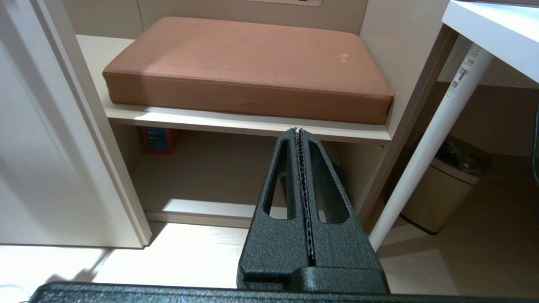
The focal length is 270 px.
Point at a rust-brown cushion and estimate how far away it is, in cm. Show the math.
Position in the image: (249, 63)
Endpoints: (116, 57), (384, 79)
Apparent size = √((384 − 116)² + (79 − 57)²) = 269 px
Real size ≈ 67.5 cm
Distance = focal length × real size / apparent size = 270 × 67.5 / 269 = 67.8 cm
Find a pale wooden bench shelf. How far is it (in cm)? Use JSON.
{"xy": [235, 121], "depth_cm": 66.0}
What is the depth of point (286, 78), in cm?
64.7
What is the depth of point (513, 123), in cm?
119.2
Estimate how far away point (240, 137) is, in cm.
116.5
